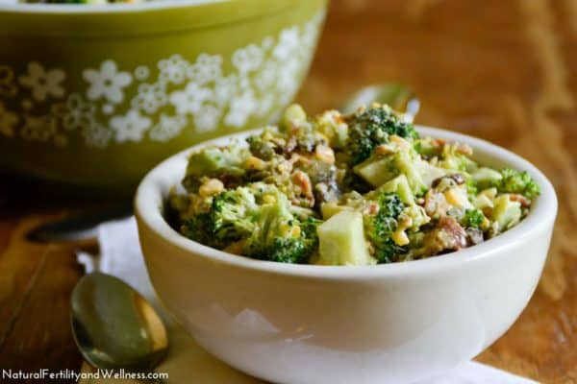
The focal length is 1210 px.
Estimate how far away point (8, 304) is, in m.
0.476
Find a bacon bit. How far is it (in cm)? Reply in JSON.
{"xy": [445, 236], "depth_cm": 37.5}
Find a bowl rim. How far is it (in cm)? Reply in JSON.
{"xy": [403, 269], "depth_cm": 35.7}
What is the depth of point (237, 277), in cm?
36.4
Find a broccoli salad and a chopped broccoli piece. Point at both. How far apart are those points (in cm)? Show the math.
Broccoli salad: pixel (344, 191), depth ≈ 40.9 cm
Chopped broccoli piece: pixel (400, 166), depth ≈ 40.1 cm
Offset across the image ≈ 2.0 cm
Depth offset = 40.9 - 40.1 = 0.8 cm
Straight-line distance = √(offset across the image² + depth offset²) = √(2.0² + 0.8²) = 2.2 cm
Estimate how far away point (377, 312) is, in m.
0.359
